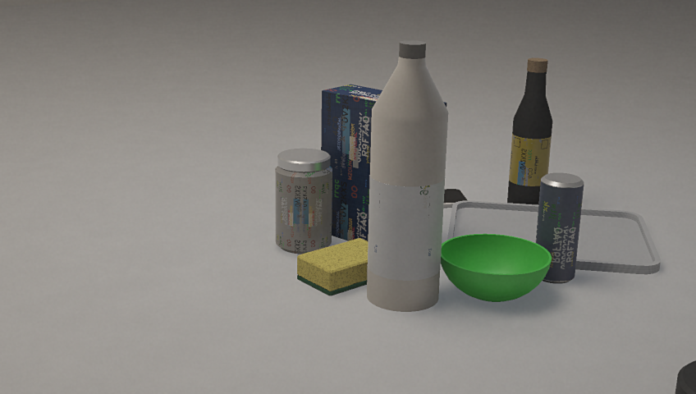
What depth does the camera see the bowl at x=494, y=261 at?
1241 mm.
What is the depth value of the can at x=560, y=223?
1197 mm.
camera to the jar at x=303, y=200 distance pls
1276 mm.
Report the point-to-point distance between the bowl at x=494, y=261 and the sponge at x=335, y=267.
214 mm.
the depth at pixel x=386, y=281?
1131 mm.
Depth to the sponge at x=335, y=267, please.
1178 mm.
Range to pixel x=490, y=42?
3083 mm.
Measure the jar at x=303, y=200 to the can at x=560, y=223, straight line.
334 mm.
